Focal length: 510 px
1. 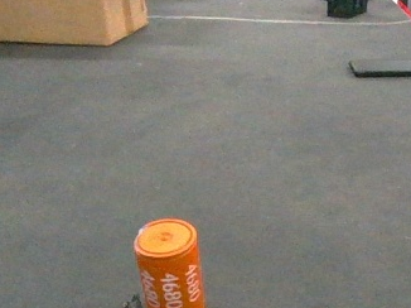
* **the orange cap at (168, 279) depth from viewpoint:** 35.8 centimetres
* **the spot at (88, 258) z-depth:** 48.9 centimetres
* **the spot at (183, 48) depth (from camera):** 119.9 centimetres
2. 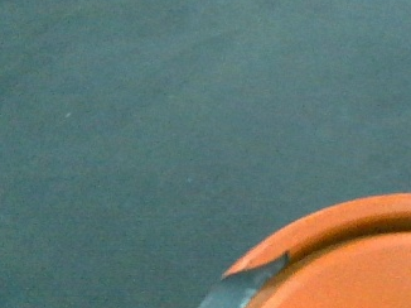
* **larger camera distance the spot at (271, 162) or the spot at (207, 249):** the spot at (271, 162)
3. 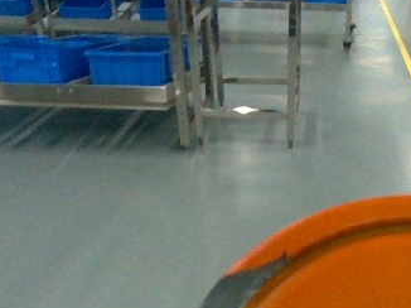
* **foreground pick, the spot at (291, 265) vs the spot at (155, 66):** the spot at (291, 265)
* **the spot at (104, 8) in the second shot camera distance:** 81.9 centimetres
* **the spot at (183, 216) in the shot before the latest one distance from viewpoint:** 38.2 centimetres
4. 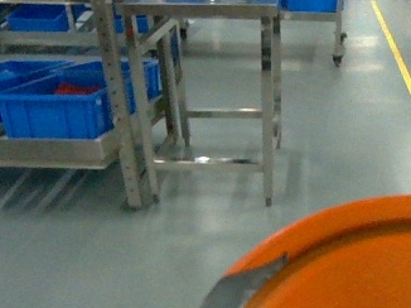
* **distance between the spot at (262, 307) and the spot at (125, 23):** 184.4 centimetres
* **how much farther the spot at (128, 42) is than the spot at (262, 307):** 177.9 centimetres
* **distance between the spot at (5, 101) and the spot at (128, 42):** 46.6 centimetres
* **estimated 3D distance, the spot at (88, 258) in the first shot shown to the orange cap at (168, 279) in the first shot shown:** 15.5 centimetres
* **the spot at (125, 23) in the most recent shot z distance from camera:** 185.1 centimetres
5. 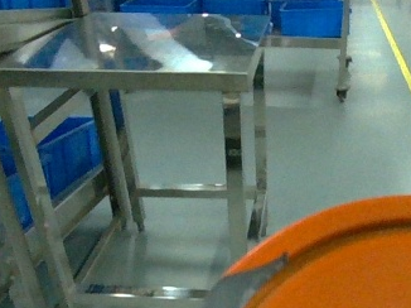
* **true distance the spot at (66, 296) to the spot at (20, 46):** 62.9 centimetres
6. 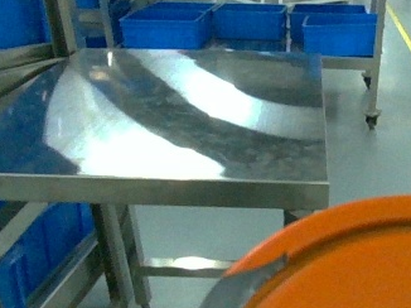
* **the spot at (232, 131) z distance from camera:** 76.2 centimetres
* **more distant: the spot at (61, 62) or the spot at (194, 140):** the spot at (61, 62)
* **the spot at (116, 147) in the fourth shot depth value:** 198.5 centimetres
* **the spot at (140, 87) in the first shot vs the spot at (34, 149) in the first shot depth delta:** 23.1 centimetres
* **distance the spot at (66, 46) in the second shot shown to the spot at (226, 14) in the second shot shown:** 21.6 centimetres
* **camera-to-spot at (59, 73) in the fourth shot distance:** 231.7 centimetres
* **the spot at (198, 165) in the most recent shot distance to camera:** 66.4 centimetres
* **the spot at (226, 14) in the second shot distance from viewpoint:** 73.5 centimetres
